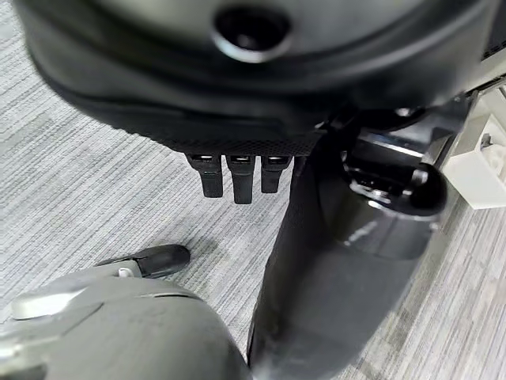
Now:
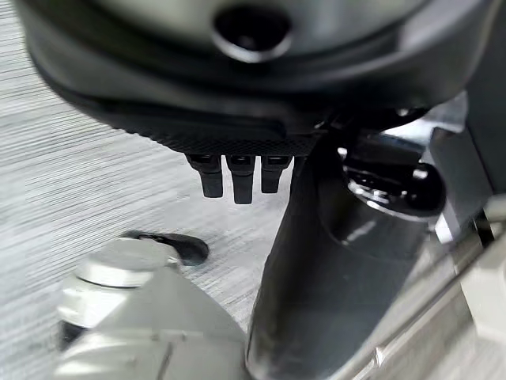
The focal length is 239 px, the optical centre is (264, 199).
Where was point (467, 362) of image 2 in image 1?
[481, 246]
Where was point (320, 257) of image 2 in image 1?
on the gripper
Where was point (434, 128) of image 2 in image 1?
on the gripper
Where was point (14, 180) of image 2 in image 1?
out of view
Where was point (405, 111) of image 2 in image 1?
on the gripper
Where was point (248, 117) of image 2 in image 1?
on the gripper
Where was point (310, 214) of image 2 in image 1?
on the gripper
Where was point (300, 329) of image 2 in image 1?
on the gripper
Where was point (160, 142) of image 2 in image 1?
on the gripper
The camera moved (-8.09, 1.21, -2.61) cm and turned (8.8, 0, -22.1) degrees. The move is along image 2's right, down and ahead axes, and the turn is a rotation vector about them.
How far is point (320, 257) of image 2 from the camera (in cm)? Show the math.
Match in image 1: it moves with the camera, so can't triangulate
Depth ≈ 6.7 cm
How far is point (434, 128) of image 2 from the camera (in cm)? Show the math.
Match in image 1: it moves with the camera, so can't triangulate
Depth ≈ 5.9 cm
